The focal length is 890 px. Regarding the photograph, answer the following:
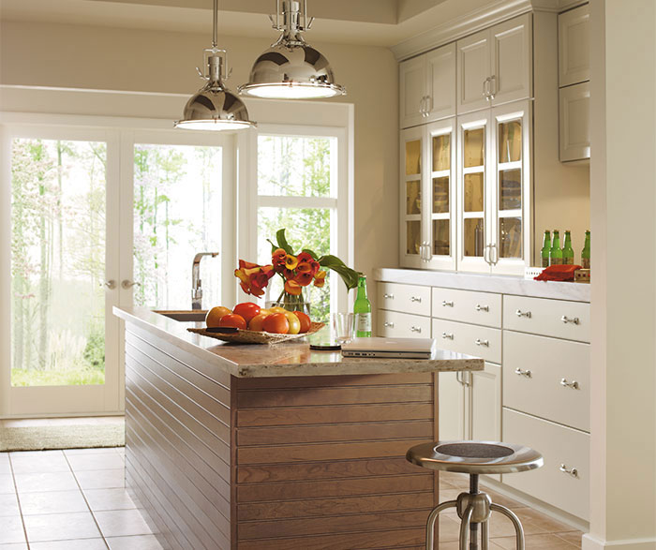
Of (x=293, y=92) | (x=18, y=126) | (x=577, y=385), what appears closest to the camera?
(x=293, y=92)

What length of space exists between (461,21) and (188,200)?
7.65ft

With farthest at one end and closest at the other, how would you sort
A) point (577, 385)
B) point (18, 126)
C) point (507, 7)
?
point (18, 126) → point (507, 7) → point (577, 385)

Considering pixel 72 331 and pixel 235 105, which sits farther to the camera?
pixel 72 331

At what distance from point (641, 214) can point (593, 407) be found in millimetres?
758

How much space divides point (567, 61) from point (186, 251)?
3.01 m

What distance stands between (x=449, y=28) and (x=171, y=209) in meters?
2.32

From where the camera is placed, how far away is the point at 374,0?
527 centimetres

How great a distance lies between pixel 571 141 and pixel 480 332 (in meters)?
1.08

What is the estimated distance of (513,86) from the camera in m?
4.70

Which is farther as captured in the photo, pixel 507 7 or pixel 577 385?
pixel 507 7

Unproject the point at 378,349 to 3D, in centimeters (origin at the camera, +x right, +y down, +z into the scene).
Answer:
(14, 21, 249)

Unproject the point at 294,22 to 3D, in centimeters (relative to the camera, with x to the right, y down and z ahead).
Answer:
(-11, -87, 307)

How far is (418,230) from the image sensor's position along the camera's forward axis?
225 inches

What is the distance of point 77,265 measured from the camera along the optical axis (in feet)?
20.2

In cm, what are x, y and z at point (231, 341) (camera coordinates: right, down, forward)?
(-31, 22, 292)

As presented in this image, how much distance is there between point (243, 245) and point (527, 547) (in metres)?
3.22

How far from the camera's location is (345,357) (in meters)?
2.50

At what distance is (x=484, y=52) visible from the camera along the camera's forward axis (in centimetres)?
494

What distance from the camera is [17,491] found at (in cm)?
437

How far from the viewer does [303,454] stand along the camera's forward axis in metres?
2.58

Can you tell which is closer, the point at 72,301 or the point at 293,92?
the point at 293,92

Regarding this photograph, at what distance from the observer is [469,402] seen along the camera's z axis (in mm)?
4637
